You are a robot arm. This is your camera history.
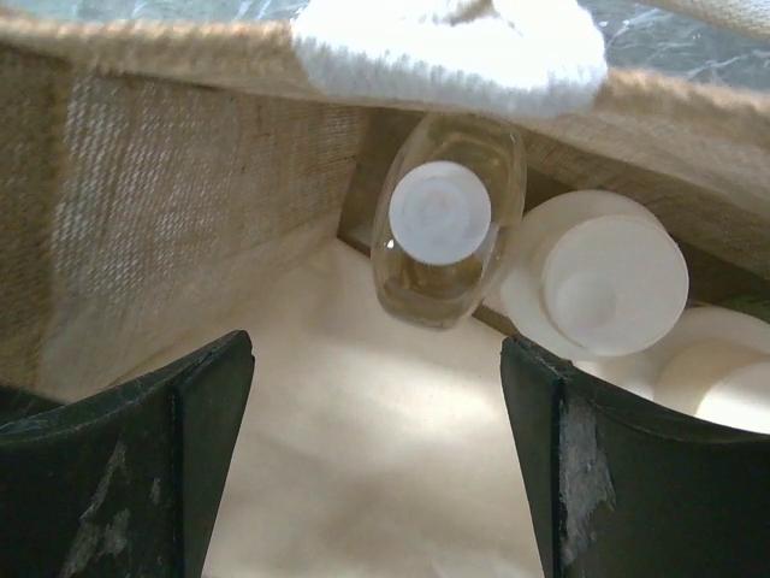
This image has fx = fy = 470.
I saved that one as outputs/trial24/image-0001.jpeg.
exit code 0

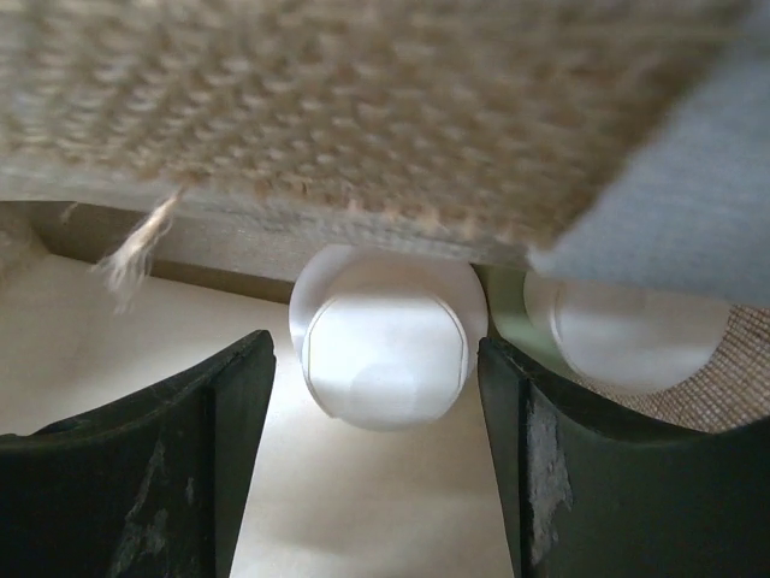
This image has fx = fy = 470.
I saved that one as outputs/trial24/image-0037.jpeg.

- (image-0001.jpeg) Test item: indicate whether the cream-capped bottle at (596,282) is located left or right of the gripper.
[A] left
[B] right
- B
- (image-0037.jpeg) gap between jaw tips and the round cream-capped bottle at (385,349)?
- 21 mm
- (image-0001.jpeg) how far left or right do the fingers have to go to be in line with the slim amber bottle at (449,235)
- 19 mm to the right
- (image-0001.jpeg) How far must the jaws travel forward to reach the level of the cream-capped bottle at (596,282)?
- 18 mm
